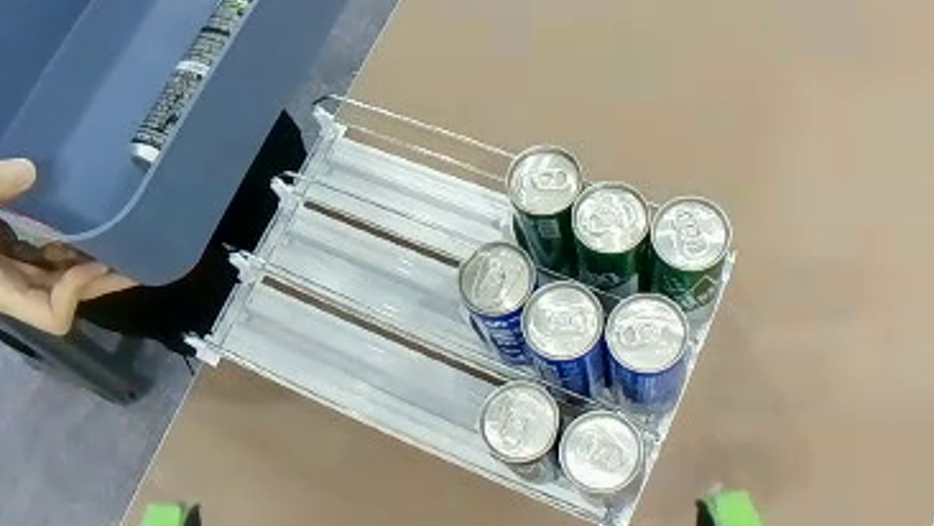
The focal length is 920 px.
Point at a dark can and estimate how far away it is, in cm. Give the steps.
Pixel: (496, 274)
Edges: (463, 299), (524, 305)
Apparent size = sqrt((524 - 463)**2 + (305 - 299)**2) = 61 px
Physical size ~ 3.9 cm
Depth = focal length * physical size / apparent size = 920 * 3.9 / 61 = 58.8 cm
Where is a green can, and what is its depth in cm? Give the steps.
Pixel: (690, 223)
Edges: (652, 255), (731, 255)
Apparent size = 731 - 652 = 79 px
Physical size ~ 5.2 cm
Depth = focal length * physical size / apparent size = 920 * 5.2 / 79 = 60.6 cm
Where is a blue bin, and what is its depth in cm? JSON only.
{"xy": [59, 57], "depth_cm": 60.1}
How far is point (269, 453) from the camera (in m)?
0.718
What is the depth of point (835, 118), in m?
0.740
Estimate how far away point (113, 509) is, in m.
1.655
